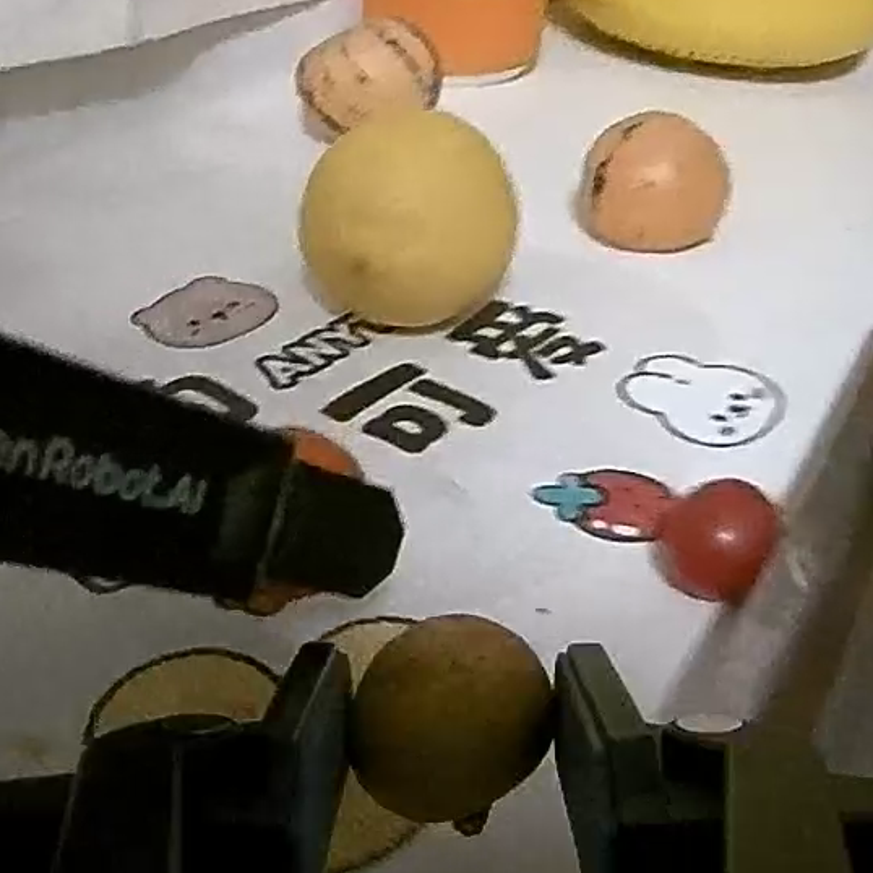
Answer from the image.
For a 100 millimeters opening, is the tan round fruit at (x=406, y=236) narrow enough? True or false? -> true
Please tell me whether the dull olive-brown round fruit at (x=451, y=719) or the tan round fruit at (x=406, y=236) is farther from the camera. -> Looks like the tan round fruit.
how far between the dull olive-brown round fruit at (x=451, y=719) and the tan round fruit at (x=406, y=236)
No need to be exact. -> Roughly 181 millimeters.
